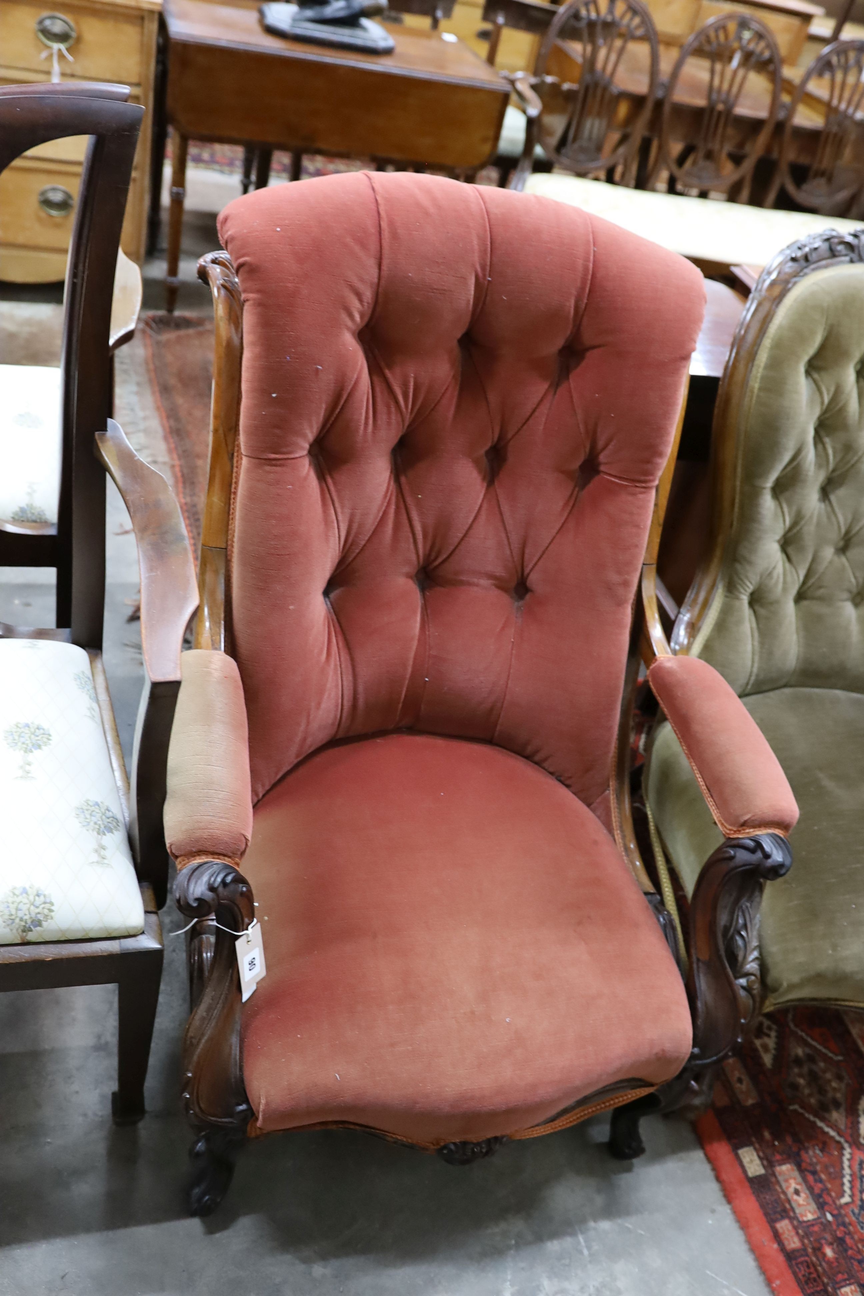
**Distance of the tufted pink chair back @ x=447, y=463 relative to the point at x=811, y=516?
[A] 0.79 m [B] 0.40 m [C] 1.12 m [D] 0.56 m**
D

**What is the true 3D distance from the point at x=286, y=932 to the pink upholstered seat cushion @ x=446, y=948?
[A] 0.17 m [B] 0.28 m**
A

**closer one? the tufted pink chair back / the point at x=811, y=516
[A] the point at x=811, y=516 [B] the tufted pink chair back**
B

